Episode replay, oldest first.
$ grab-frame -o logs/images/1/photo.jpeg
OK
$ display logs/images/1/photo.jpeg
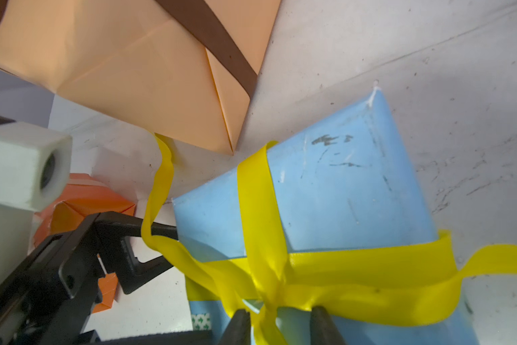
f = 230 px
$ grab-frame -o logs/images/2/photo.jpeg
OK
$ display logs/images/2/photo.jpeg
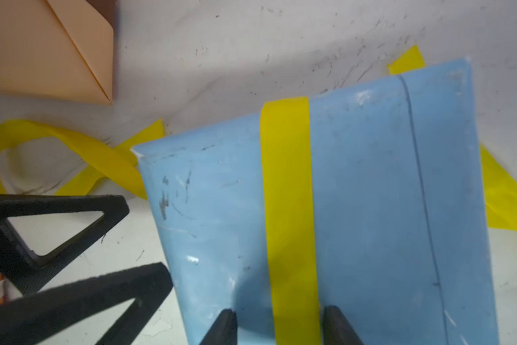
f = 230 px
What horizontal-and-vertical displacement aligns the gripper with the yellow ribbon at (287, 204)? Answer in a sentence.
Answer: The alignment correction needed for the yellow ribbon at (287, 204) in the gripper's own frame is 0.00 m to the right and 0.04 m up.
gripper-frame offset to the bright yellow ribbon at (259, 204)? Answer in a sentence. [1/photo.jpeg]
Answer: The displacement from the fingertips to the bright yellow ribbon at (259, 204) in the end-effector frame is 0.01 m to the left, 0.03 m up and 0.04 m forward.
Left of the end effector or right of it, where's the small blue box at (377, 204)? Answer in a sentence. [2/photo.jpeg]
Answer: In the photo, the small blue box at (377, 204) is found to the right of the gripper.
